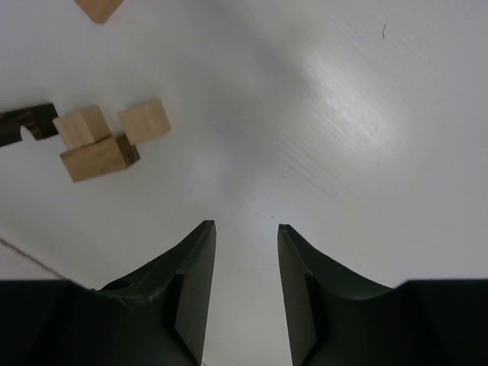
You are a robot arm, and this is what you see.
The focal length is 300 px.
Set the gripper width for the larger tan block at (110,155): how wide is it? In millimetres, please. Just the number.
29
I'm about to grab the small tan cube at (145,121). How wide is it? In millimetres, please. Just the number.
38
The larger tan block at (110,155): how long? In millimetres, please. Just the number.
64
